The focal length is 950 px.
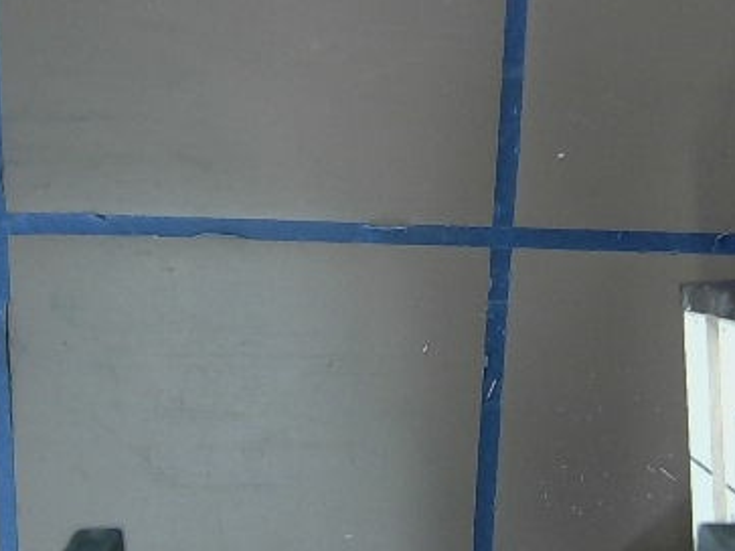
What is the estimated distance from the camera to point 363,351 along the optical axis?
0.45 m

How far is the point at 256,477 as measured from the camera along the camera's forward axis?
463 mm

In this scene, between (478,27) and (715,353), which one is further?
(478,27)

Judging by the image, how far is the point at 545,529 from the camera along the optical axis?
0.46 m

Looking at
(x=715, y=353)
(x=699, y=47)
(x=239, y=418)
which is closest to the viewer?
(x=715, y=353)

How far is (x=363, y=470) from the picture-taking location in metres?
0.46

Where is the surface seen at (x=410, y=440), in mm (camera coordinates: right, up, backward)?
(21, -80, -458)

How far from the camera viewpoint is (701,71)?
1.410 feet

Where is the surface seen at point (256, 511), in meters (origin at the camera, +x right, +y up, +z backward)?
(-0.055, -0.117, -0.465)

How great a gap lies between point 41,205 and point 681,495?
0.34 meters

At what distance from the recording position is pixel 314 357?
453 millimetres

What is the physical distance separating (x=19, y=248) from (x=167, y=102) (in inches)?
3.93

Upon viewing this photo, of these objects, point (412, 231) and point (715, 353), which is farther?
point (412, 231)

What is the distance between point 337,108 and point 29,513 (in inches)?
9.93

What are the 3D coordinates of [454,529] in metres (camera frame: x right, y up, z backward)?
(0.043, -0.125, -0.465)

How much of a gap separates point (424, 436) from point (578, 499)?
0.267ft

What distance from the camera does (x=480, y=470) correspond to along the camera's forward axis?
46.0cm

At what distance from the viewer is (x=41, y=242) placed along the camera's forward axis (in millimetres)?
446

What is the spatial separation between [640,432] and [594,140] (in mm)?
141

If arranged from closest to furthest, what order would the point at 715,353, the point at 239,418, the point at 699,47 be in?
the point at 715,353 → the point at 699,47 → the point at 239,418

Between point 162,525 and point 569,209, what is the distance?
251mm

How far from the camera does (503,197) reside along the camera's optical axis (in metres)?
0.44
